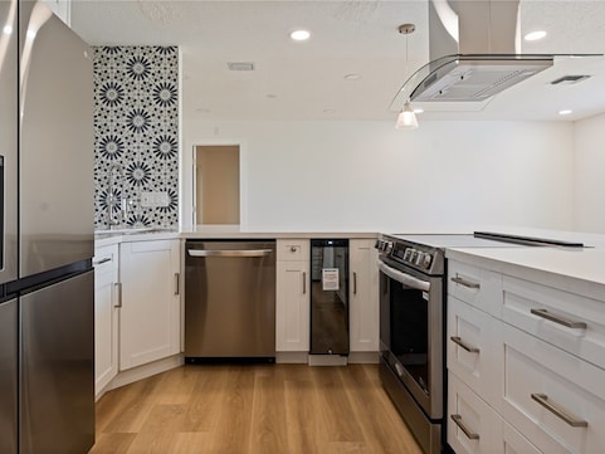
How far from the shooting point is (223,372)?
110 inches

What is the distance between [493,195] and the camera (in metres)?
7.09

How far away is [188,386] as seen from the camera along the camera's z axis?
100 inches

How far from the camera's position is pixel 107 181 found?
10.9ft

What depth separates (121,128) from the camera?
3.31 m

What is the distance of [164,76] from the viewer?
3363 mm

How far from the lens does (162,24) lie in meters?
2.95

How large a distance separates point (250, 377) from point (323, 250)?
93 centimetres

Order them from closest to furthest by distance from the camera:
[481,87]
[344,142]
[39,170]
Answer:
[39,170] < [481,87] < [344,142]

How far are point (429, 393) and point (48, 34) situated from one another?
6.15 ft

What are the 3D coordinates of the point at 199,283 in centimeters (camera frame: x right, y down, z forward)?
(-68, 37, 287)

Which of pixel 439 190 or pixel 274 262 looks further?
pixel 439 190

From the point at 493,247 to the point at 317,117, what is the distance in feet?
16.7

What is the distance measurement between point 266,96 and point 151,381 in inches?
146

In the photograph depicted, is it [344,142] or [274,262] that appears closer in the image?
[274,262]

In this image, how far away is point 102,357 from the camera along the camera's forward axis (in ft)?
7.32

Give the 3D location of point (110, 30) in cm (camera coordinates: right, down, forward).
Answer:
(-135, -137, 303)

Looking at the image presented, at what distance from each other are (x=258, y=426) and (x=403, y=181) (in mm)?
5483

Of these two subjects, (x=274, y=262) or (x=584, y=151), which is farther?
(x=584, y=151)

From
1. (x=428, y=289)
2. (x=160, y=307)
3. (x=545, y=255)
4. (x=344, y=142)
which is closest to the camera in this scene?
(x=545, y=255)

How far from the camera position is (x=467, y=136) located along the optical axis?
278 inches

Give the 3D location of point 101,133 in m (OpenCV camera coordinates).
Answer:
(-1.54, -0.71, 3.30)

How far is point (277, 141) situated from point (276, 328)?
4332 millimetres
